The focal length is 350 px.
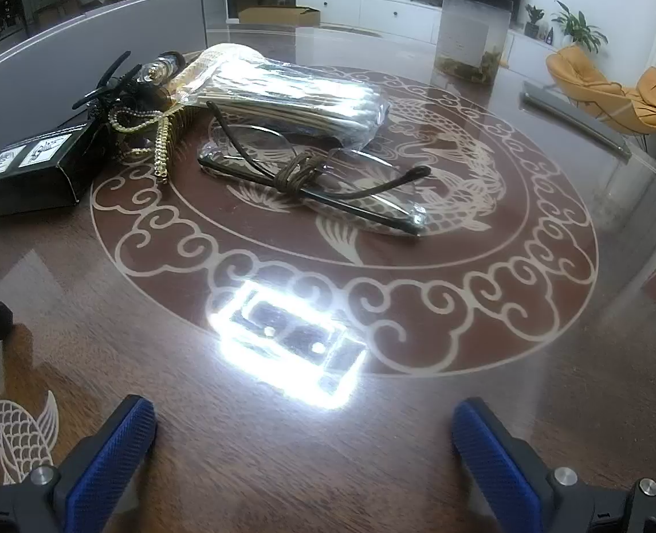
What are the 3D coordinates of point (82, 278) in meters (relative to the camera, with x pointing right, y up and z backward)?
(-0.122, -0.004, -0.145)

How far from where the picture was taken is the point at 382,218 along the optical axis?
176 mm

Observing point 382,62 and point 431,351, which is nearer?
point 431,351

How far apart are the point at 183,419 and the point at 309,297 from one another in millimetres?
71

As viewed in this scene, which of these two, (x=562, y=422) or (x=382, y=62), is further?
(x=382, y=62)

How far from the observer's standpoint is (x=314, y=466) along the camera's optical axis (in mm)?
102

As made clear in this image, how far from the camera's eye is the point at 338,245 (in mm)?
168

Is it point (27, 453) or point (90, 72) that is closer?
point (27, 453)

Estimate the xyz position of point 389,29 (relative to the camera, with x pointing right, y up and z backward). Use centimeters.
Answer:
(55.4, 199.5, -243.9)

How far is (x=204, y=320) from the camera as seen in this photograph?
0.446 feet

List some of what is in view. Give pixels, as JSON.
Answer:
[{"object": "clear jar", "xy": [474, 36]}, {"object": "glasses", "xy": [313, 180]}]

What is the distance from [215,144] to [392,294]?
16.4 centimetres

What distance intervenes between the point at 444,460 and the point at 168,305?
0.413 feet

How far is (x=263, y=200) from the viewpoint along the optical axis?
0.187 m

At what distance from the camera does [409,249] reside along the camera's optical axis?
16.9 cm

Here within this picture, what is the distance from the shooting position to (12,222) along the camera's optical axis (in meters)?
0.172

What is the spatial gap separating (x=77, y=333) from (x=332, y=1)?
334.0 cm

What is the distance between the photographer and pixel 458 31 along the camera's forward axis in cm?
33.3
